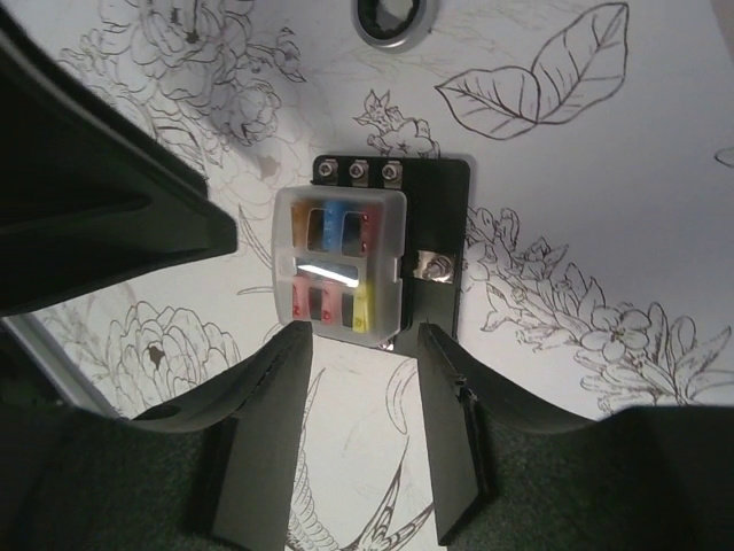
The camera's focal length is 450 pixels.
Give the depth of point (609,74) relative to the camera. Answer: Its depth is about 0.149 m.
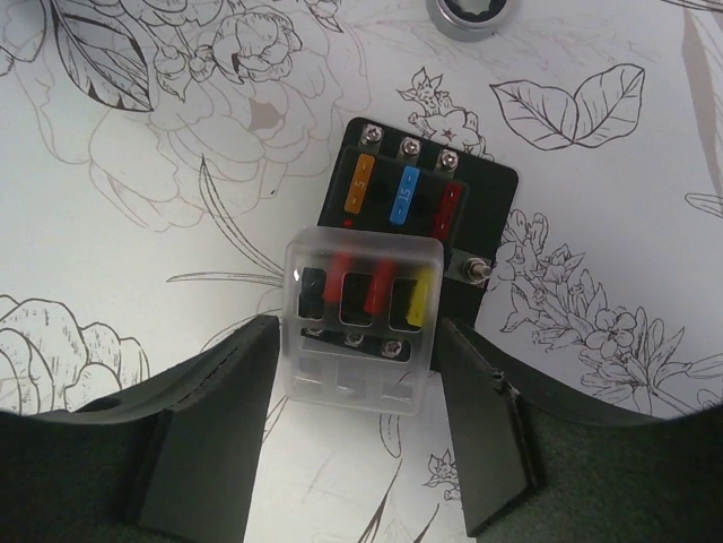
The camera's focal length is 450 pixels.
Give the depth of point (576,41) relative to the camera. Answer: Its depth is about 0.179 m.
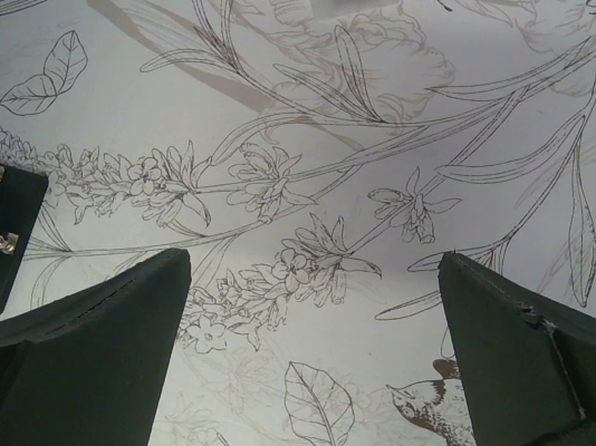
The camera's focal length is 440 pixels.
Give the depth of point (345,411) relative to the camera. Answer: Its depth is about 0.219 m.
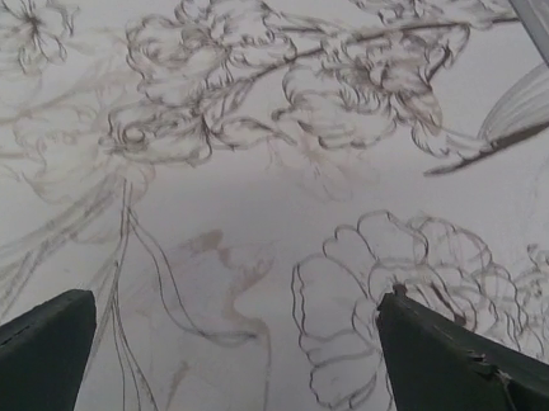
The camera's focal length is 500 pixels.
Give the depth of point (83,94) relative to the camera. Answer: Its depth is about 0.247 m.
